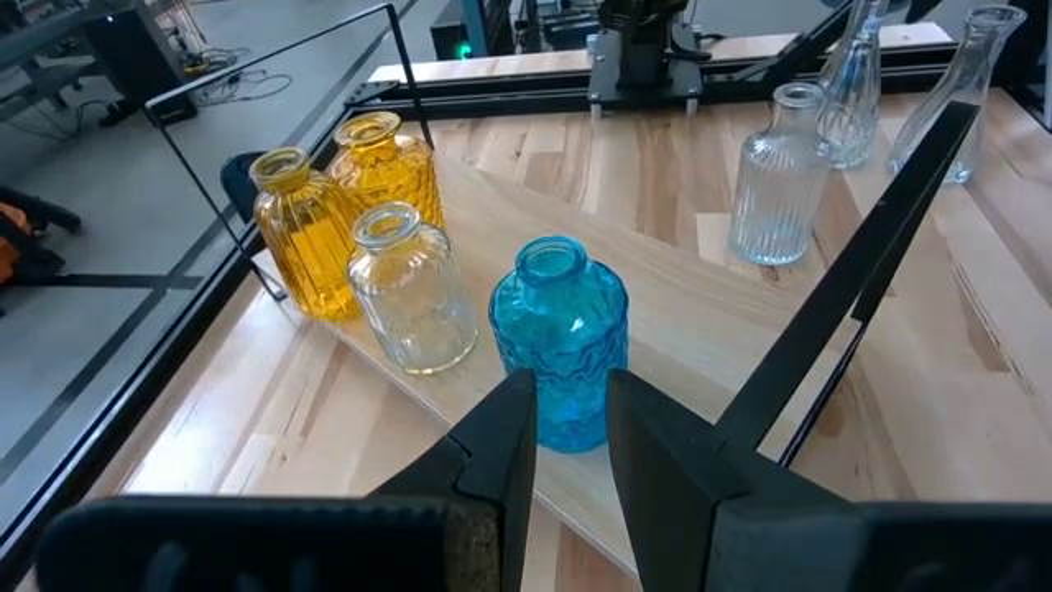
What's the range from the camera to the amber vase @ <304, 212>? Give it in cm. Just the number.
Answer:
32.5
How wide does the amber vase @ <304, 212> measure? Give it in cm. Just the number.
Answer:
6.2
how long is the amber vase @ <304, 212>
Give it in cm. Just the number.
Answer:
11.6
